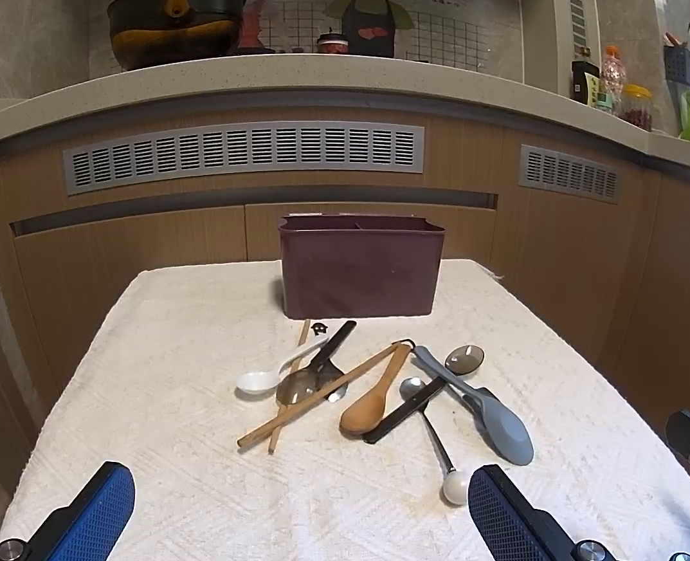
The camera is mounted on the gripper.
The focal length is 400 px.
Based on this photo, what's the distance between the piled utensils near x=381, y=395 and the spot at pixel x=271, y=220?
a: 4.8 centimeters b: 19.5 centimeters c: 39.4 centimeters d: 9.7 centimeters

c

Determine whether the piled utensils near x=381, y=395 is located at a distance greater than 10 centimeters from the camera.
a: No b: Yes

b

Could you figure out which of the spot at pixel x=29, y=368 and the spot at pixel x=340, y=464 is farther away?
a: the spot at pixel x=29, y=368 b: the spot at pixel x=340, y=464

a

Compared to the spot at pixel x=74, y=433, how much farther from the lens is the spot at pixel x=227, y=226?
a: 240.8 centimeters b: 68.8 centimeters c: 36.8 centimeters d: 128.7 centimeters

c

Please estimate how far the spot at pixel x=29, y=368 lies from the spot at pixel x=340, y=464.
a: 74.8 centimeters b: 149.5 centimeters

a

From the viewpoint of this shot, is the spot at pixel x=271, y=220 under 90 centimeters away?
a: No b: Yes

b

